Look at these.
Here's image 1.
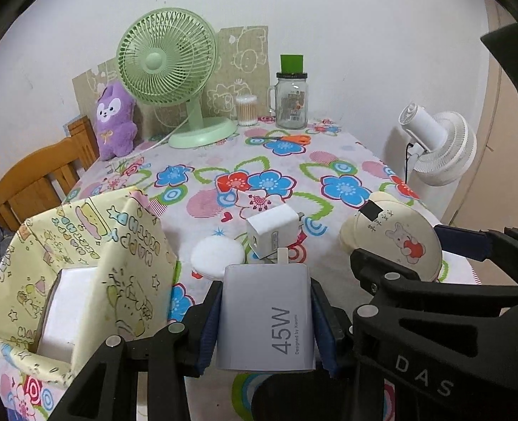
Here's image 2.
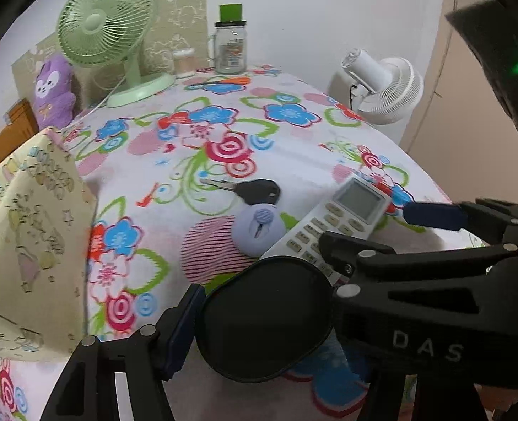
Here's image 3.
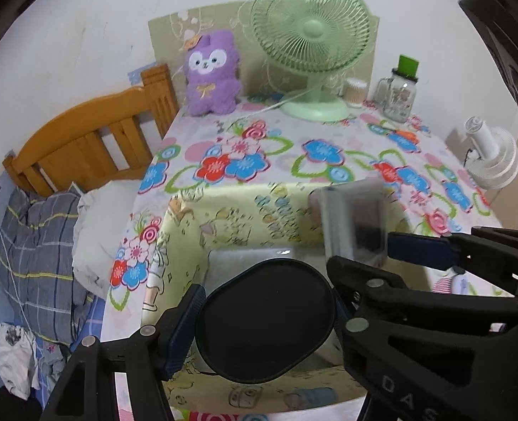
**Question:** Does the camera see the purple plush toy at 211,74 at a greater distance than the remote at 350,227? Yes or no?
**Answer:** Yes

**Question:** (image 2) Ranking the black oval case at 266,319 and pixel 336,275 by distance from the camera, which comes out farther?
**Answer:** Pixel 336,275

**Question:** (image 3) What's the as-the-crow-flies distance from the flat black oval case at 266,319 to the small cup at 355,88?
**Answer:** Approximately 23 inches

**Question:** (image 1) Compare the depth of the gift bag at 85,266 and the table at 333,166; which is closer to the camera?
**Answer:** The gift bag

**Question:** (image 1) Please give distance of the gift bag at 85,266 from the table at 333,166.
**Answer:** Approximately 15 inches

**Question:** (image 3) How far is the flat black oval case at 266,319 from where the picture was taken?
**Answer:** Approximately 4 inches

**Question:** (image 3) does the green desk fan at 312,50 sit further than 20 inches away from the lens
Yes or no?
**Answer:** No

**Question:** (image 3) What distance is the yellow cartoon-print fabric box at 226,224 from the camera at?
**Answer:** Approximately 8 inches

